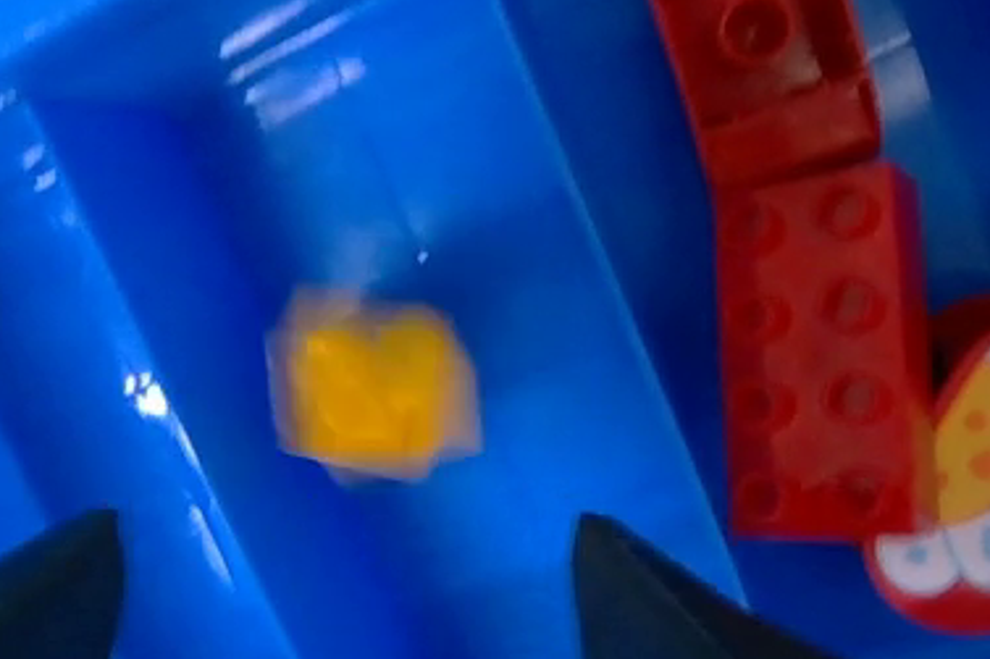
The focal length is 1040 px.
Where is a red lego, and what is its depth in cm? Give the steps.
Position in the image: (817, 255)
Endpoints: (815, 177), (836, 539)
Apparent size = sqrt((836 - 815)**2 + (539 - 177)**2) = 363 px
Real size ~ 6.4 cm
Depth = focal length * real size / apparent size = 1040 * 6.4 / 363 = 18.3 cm
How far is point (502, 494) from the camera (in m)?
0.242
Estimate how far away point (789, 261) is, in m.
0.182
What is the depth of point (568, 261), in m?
0.226
